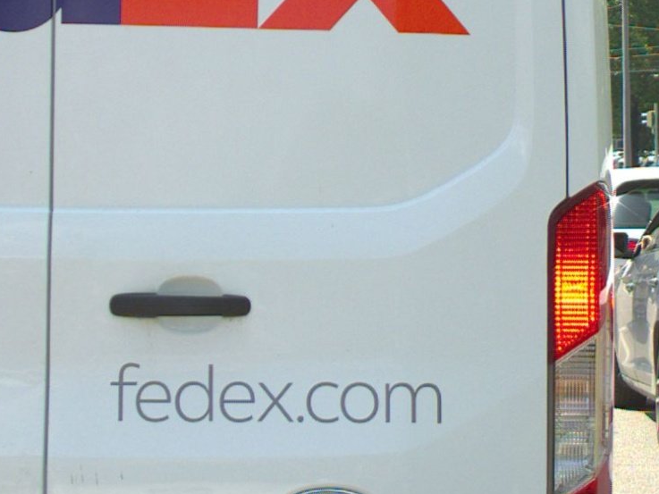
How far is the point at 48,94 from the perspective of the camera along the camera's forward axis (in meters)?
5.21

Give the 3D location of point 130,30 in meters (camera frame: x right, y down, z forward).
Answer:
(-0.34, -0.36, 5.18)

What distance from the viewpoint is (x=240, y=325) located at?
5.22 metres

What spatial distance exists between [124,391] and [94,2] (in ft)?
2.16

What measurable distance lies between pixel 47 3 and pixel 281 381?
30.1 inches

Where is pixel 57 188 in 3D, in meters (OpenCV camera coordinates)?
(-0.46, -0.10, 5.17)

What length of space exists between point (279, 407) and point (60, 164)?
550mm

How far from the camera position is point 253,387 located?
5.18 meters

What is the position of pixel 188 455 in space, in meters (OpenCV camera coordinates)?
(-0.24, 0.35, 5.15)

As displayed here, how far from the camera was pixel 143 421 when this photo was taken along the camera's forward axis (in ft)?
16.9

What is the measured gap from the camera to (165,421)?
203 inches

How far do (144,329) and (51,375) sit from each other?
0.62 feet

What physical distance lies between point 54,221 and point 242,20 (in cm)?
46

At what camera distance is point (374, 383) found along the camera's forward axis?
16.9ft

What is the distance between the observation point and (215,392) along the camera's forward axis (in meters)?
5.13

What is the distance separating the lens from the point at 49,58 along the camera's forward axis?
521 cm

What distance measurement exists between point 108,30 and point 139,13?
0.07 m

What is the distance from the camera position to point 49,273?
5167mm
